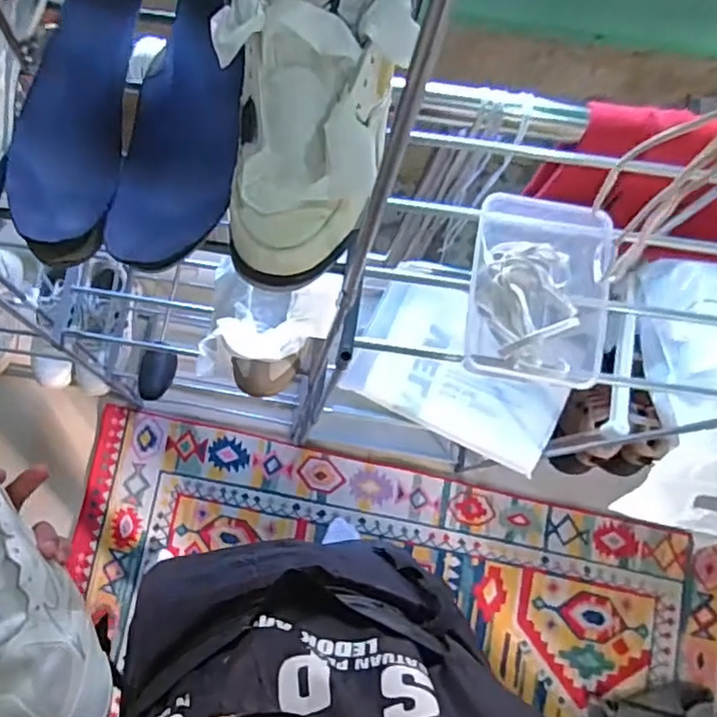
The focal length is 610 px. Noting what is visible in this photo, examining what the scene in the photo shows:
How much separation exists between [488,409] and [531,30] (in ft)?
4.830

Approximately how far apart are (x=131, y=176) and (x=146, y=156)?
0.023 metres

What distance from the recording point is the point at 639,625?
155.1 cm

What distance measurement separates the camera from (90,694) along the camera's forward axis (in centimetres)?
37.5

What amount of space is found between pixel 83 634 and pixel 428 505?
1217mm

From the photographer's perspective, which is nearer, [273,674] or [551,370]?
[273,674]

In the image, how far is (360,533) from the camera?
4.909 ft

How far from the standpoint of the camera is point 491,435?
1.091m

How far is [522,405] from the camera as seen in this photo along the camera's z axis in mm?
1099

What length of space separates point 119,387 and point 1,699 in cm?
103.9

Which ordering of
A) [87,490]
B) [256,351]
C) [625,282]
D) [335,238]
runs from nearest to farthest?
[335,238] < [256,351] < [625,282] < [87,490]

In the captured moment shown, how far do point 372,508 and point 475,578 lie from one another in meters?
0.300

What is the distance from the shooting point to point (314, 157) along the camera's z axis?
450mm

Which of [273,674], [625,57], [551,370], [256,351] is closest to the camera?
[273,674]

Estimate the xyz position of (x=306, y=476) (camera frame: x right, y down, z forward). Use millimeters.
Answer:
(-138, 303, 1514)

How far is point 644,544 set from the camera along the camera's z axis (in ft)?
5.244

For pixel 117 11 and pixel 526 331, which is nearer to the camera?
pixel 117 11

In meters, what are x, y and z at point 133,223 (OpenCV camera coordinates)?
(-0.178, -0.103, 0.464)

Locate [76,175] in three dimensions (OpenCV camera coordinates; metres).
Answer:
(-0.236, -0.150, 0.488)

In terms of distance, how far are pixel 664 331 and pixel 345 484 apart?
31.58 inches

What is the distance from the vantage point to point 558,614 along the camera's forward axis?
5.006ft

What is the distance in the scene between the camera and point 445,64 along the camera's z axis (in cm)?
218.5

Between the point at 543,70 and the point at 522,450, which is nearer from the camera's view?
the point at 522,450
